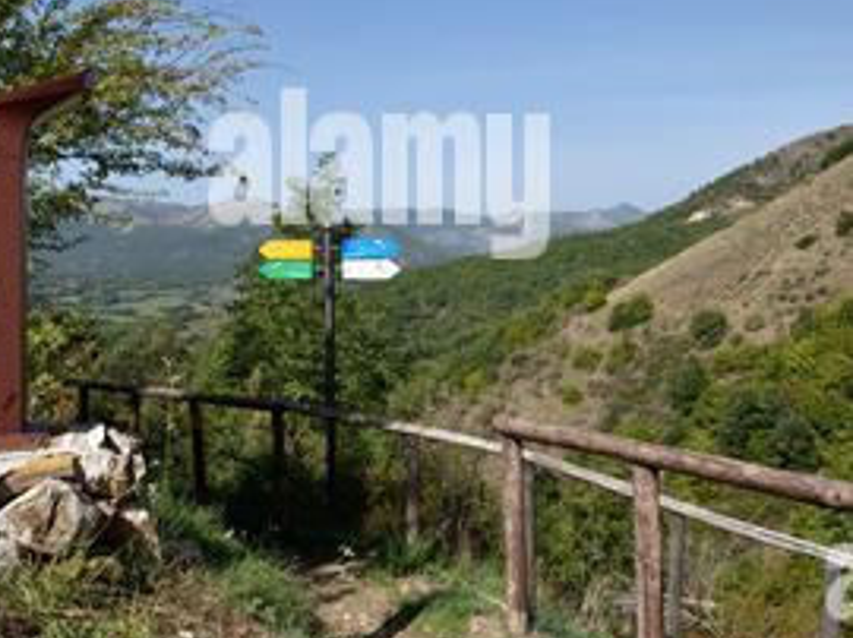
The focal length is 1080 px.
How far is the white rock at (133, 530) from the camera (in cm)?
440.6
